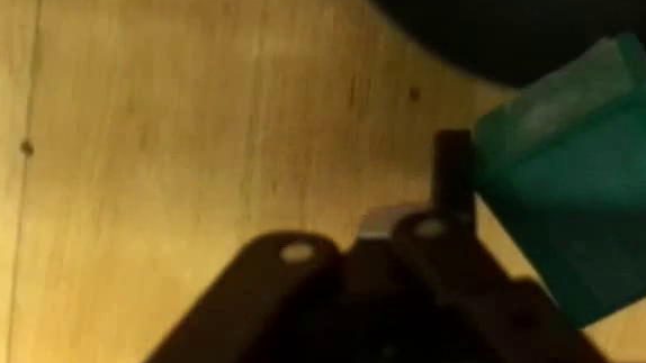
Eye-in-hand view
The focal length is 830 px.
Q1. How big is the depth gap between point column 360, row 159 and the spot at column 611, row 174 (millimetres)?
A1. Roughly 201 mm

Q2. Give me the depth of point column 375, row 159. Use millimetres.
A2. Roughly 345 mm

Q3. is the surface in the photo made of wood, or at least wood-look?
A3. yes, it has a visible wood grain.

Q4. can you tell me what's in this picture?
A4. a blurry close-up of a dark gripper over a wooden surface, with a boxy object at the right and a dark rounded shape at the top.

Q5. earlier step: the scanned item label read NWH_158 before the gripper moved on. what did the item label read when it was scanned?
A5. it read NWH_158

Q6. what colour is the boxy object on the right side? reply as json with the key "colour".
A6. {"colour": "green"}

